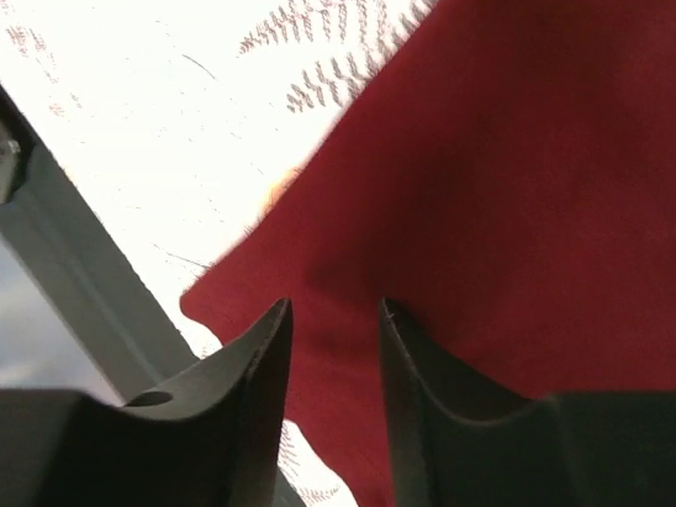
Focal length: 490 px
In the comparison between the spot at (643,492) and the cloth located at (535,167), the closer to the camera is the spot at (643,492).
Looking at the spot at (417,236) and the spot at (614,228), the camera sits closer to the spot at (614,228).
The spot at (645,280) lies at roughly 4 inches from the camera.
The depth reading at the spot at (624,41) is 3 inches.
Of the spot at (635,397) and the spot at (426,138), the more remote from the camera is the spot at (426,138).
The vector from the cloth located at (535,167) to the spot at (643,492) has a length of 3 inches.
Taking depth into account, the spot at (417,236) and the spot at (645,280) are 2 inches apart.
